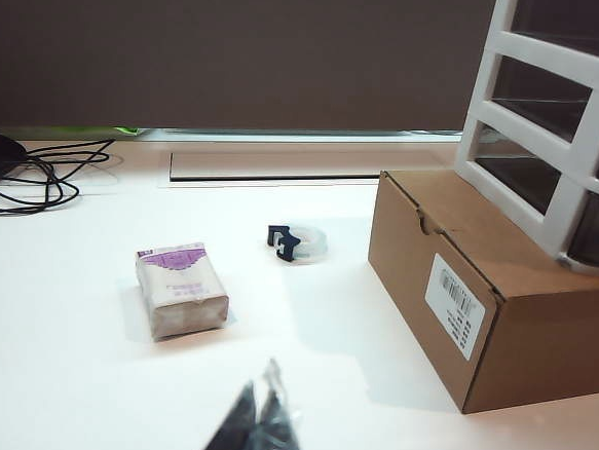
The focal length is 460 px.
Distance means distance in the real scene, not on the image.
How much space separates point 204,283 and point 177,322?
0.033 meters

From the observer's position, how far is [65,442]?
256 millimetres

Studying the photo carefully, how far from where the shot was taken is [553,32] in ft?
0.971

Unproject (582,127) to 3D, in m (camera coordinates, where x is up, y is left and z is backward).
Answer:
(0.054, -0.156, -0.256)

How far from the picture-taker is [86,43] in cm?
56.3

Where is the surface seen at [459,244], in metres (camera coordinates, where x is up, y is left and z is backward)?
(-0.012, -0.100, -0.289)

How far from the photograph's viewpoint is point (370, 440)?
0.886 ft

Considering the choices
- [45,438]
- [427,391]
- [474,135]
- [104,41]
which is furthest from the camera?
[104,41]

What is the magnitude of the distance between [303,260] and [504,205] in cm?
17.6

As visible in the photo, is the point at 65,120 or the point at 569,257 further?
the point at 65,120

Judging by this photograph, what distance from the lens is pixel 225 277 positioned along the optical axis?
0.391 metres

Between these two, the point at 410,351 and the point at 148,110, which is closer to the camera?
the point at 410,351

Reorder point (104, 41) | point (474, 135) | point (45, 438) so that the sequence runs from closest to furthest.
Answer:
point (45, 438) → point (474, 135) → point (104, 41)

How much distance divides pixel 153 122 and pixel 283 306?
0.380 m

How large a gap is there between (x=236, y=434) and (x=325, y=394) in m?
0.227

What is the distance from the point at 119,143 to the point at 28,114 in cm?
11.1

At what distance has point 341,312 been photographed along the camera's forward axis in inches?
14.31

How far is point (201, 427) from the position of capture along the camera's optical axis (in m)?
0.270

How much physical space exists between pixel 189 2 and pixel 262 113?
0.538 ft

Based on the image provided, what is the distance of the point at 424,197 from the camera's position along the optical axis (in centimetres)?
34.1

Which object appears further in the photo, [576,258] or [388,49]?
[388,49]

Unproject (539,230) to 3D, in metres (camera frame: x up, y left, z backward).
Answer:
(-0.004, -0.151, -0.292)

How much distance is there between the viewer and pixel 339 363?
31.8 centimetres
